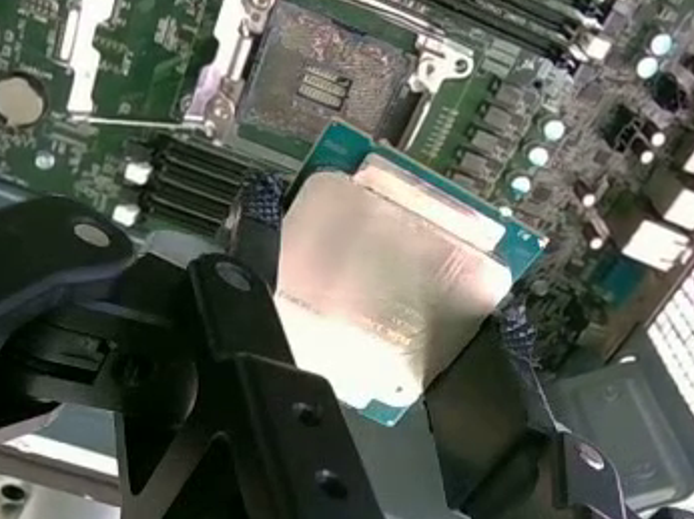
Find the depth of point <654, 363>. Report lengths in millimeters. 330
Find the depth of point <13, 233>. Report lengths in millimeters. 96
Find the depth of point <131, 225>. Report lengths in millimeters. 337
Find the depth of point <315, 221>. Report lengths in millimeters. 142
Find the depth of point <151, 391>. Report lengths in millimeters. 107
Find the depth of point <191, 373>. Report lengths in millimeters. 102
